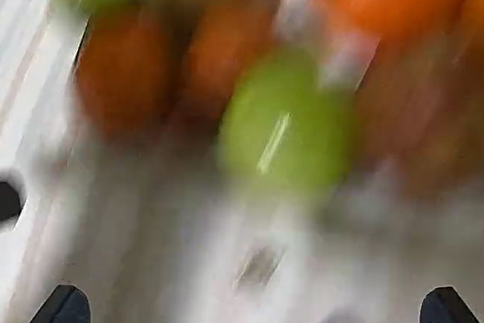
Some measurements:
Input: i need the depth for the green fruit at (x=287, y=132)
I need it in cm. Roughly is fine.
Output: Around 17 centimetres.
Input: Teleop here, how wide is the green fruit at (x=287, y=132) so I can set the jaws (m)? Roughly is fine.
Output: Roughly 0.05 metres.
